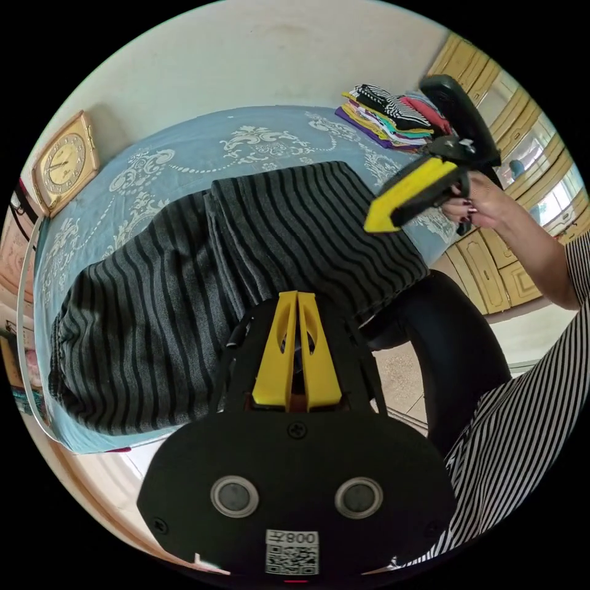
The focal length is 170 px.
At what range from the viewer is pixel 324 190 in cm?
32.9

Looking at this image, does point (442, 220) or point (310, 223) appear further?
point (442, 220)

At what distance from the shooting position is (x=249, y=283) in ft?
0.841

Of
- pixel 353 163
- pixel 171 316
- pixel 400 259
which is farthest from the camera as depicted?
pixel 353 163

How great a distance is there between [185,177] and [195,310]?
414 millimetres

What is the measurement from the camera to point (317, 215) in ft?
1.021

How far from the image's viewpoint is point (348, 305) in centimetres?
26.1

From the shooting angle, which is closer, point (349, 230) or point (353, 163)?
point (349, 230)

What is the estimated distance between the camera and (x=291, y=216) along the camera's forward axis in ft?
0.984

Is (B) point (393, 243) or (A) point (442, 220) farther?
(A) point (442, 220)

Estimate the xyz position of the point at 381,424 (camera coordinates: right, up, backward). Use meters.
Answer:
(0.029, -0.043, -0.047)

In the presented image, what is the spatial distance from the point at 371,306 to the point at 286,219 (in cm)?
21.6

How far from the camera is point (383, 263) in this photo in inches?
11.69

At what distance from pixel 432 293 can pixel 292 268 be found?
32.0 cm

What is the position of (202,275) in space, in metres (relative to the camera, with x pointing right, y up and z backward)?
(-0.163, 0.043, -0.267)

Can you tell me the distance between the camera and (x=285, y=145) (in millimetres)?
470

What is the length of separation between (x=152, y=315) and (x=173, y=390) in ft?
0.436

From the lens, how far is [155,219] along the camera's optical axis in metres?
0.230

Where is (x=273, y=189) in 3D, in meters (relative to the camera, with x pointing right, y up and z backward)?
(-0.048, 0.217, -0.295)

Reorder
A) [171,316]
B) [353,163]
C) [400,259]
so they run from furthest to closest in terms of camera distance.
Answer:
[353,163], [400,259], [171,316]

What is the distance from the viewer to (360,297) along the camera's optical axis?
0.877ft

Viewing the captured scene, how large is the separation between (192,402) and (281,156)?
665mm

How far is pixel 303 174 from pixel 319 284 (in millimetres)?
255
